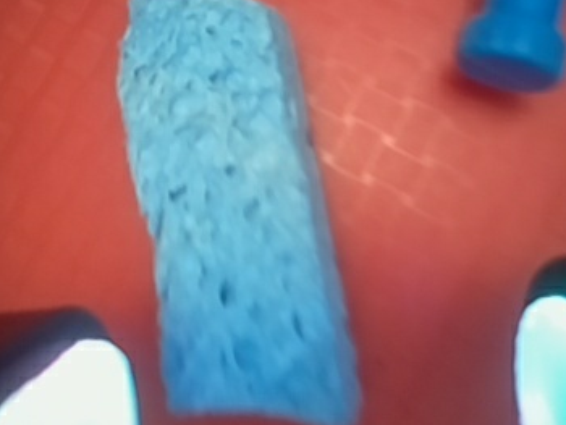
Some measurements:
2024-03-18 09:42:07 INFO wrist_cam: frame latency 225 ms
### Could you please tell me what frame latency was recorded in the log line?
The recorded frame latency was 225 ms.

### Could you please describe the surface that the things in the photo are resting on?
A red, textured surface

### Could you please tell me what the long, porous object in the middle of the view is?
A blue sponge

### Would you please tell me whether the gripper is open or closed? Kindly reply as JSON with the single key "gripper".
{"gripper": "open"}

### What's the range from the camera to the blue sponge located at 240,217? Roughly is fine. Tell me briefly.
The blue sponge located at 240,217 appears at a camera distance of 8 cm.

